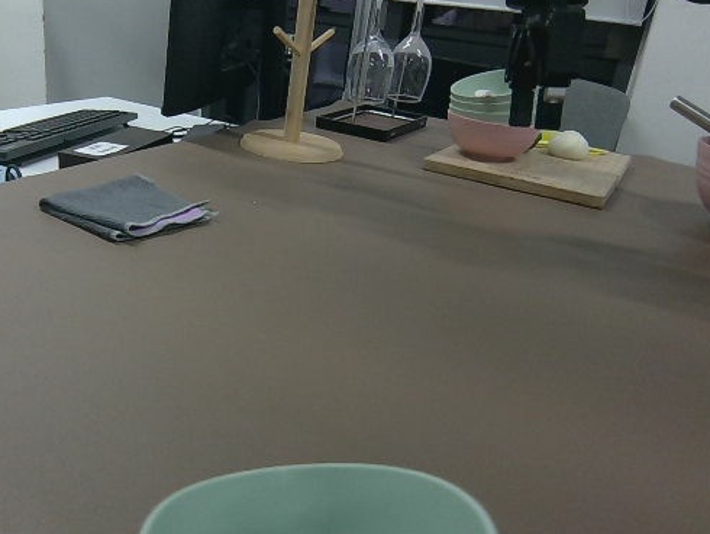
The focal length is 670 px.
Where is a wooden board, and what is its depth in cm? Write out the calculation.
Location: (589, 182)
Opposite edges: (443, 173), (618, 181)
Span in the image = √((618 - 443)² + (181 - 173)²) = 175 px
True span ≈ 24.1 cm
Depth = focal length · true span / span in the image = 670 · 24.1 / 175 = 92.3 cm
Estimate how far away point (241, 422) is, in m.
0.371
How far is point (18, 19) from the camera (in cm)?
230.6
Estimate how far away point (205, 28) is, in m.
1.012
